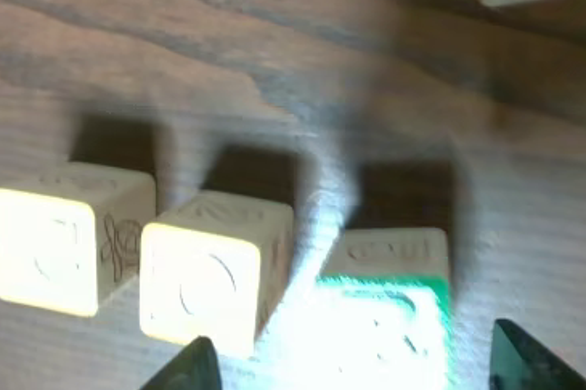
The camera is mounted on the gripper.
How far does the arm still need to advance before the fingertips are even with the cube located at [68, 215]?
0.038 metres.
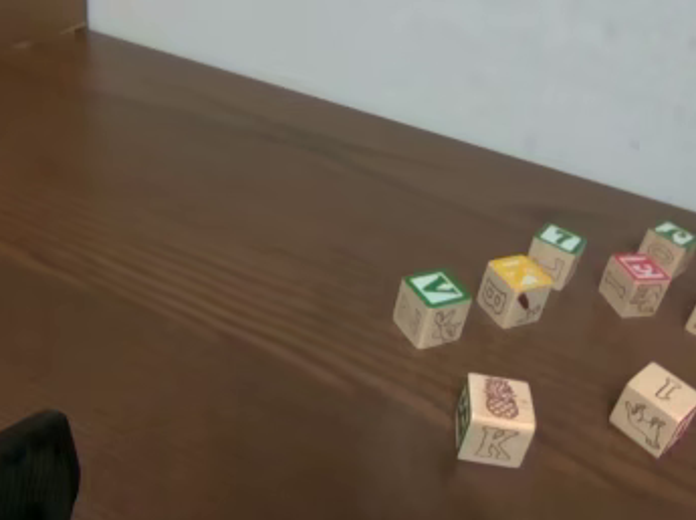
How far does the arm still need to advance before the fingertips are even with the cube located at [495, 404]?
0.162 metres.
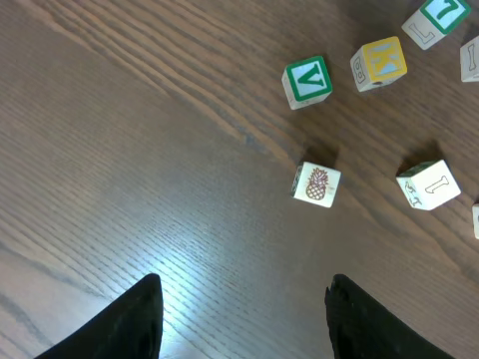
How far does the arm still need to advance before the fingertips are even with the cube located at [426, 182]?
0.153 metres.
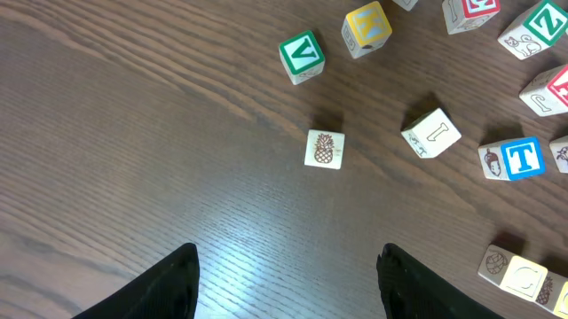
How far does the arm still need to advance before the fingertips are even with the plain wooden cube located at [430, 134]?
0.149 metres.
